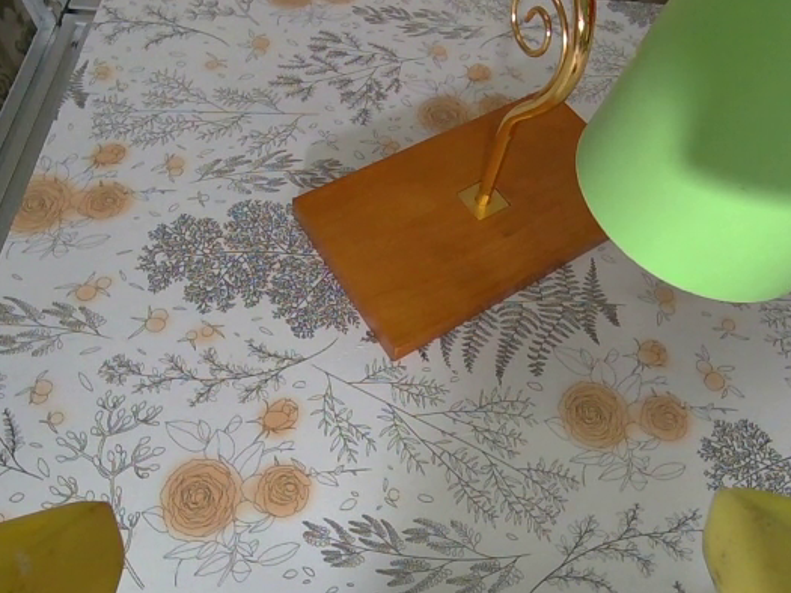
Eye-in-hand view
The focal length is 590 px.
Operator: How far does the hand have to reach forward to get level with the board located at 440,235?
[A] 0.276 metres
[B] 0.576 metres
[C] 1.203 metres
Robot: A
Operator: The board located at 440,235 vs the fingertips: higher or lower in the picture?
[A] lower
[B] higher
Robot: B
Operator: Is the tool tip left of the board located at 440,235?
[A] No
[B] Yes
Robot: B
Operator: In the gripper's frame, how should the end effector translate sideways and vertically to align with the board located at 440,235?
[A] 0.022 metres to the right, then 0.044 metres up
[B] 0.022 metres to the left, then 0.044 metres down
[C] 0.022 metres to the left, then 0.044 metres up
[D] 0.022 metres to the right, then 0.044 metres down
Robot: D
